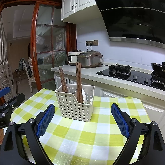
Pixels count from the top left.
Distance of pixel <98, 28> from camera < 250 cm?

yep

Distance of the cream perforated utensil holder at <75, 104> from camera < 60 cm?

yep

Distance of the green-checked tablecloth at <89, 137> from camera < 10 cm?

nope

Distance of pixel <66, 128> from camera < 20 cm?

nope

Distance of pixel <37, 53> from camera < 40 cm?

nope

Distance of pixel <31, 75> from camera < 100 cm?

nope

